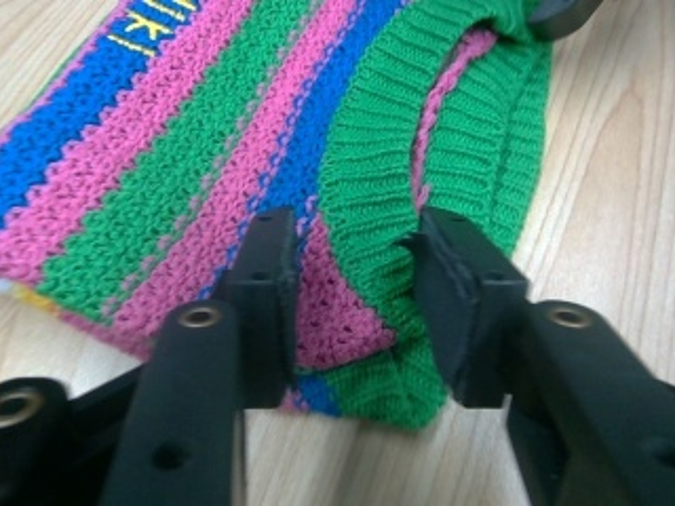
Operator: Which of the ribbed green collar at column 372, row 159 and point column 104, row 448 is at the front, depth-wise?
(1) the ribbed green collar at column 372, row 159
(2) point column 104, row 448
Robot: (2) point column 104, row 448
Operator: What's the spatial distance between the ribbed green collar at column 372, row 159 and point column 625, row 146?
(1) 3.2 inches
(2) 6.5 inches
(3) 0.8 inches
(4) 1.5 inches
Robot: (1) 3.2 inches
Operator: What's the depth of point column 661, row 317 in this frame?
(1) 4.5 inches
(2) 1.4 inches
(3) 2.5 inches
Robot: (1) 4.5 inches
